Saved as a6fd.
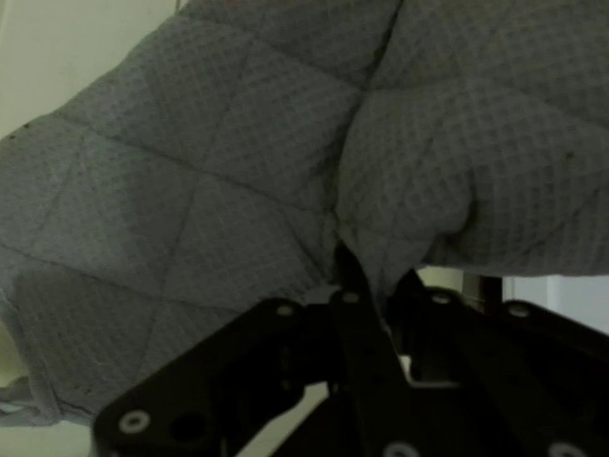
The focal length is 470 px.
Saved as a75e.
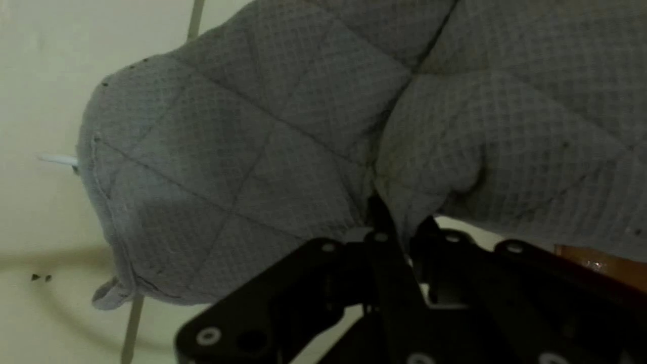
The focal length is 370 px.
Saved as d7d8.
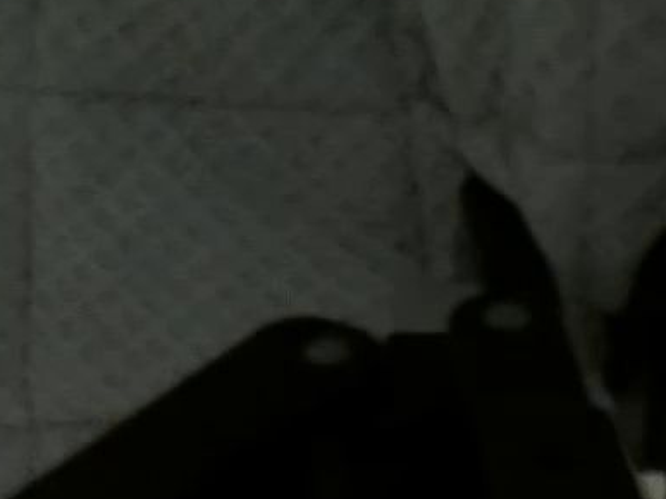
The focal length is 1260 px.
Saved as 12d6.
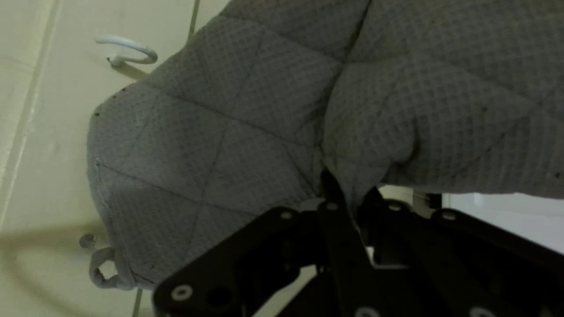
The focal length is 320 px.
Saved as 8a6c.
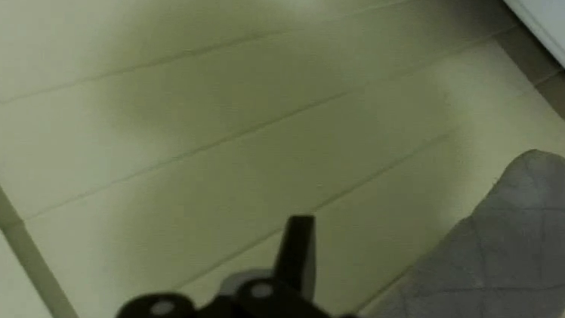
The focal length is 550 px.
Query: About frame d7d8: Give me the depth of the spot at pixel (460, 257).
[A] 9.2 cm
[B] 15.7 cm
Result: [B] 15.7 cm
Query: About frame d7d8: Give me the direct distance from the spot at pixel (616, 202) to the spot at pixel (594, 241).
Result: 0.5 cm.
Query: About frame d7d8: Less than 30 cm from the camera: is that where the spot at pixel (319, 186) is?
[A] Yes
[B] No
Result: [A] Yes
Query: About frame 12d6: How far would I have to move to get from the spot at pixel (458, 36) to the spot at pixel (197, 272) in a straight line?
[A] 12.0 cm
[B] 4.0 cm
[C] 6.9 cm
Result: [A] 12.0 cm
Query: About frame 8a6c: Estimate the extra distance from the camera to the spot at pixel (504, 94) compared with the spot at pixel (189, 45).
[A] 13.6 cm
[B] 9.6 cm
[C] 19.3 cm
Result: [A] 13.6 cm
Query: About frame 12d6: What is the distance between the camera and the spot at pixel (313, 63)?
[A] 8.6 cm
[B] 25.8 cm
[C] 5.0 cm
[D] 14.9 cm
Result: [D] 14.9 cm
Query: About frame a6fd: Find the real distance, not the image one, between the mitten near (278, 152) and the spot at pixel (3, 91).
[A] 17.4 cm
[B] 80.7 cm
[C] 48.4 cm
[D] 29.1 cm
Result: [A] 17.4 cm
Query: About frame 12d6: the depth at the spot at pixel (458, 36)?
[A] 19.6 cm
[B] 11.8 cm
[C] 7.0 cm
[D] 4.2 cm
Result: [B] 11.8 cm
